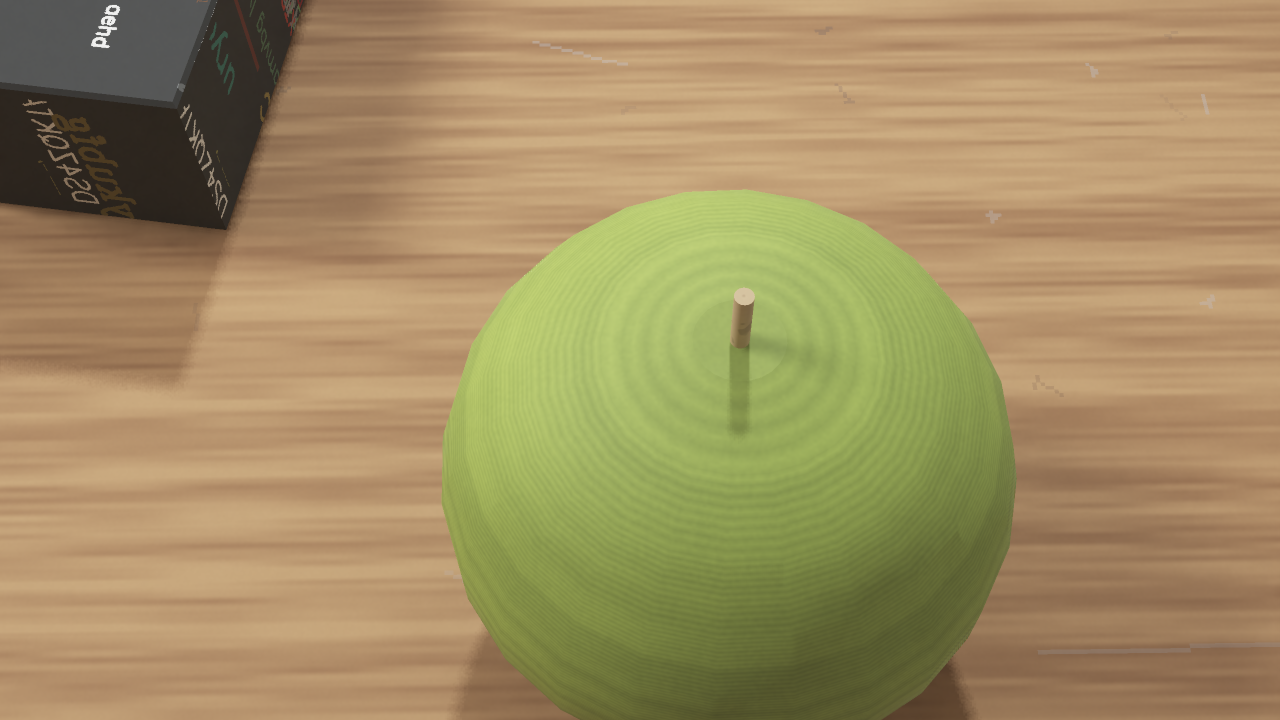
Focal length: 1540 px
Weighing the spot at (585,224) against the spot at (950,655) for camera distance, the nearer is the spot at (950,655).
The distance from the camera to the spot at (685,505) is 7.4 in.
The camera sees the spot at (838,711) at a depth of 7.9 in.
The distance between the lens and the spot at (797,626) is 7.5 in.
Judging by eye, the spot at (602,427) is 7.6 in from the camera.
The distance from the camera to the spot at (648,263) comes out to 8.0 in.
